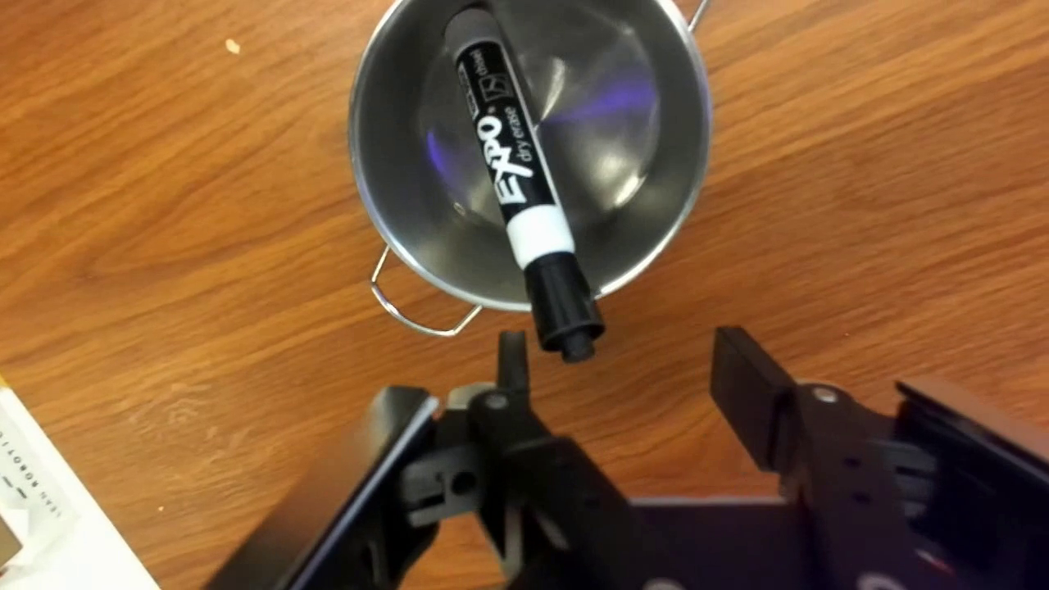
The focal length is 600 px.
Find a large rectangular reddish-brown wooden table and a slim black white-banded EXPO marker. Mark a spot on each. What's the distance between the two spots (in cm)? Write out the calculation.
Large rectangular reddish-brown wooden table: at (861, 204), depth ≈ 22.8 cm
Slim black white-banded EXPO marker: at (515, 159), depth ≈ 17.9 cm
Gap in the image plane ≈ 13.0 cm
Depth gap = 22.8 − 17.9 = 4.9 cm
Straight-line distance = √(gap in the image plane² + depth gap²) = √(13.0² + 4.9²) = 13.9 cm
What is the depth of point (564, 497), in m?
0.09
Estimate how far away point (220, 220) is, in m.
0.26
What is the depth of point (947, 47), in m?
0.21
